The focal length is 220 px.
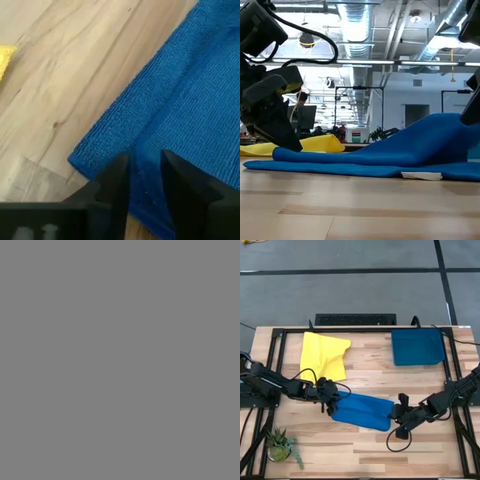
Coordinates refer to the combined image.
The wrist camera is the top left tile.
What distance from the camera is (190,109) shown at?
137 millimetres

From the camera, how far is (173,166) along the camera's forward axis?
0.272 ft

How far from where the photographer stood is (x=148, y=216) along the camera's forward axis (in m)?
0.111

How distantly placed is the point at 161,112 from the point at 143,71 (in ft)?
0.096

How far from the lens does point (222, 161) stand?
12.8 centimetres

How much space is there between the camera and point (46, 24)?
0.152 m

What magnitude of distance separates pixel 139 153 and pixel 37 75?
0.080m

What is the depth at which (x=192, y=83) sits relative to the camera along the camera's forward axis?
0.144m

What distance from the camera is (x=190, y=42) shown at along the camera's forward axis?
0.512ft

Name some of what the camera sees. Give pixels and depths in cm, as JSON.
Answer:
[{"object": "cloth", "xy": [145, 174], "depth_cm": 11.7}]

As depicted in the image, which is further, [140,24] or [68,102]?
[140,24]

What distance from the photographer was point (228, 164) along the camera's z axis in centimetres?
12.8

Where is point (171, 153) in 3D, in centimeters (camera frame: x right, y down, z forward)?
(2.4, 1.5, 10.0)

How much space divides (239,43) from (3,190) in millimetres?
187

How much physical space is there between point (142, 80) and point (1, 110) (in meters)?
0.085

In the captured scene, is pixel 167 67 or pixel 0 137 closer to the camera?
pixel 0 137

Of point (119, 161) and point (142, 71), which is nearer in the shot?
point (119, 161)

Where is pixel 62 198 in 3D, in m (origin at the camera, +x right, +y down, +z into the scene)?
(-0.030, 0.041, 0.112)
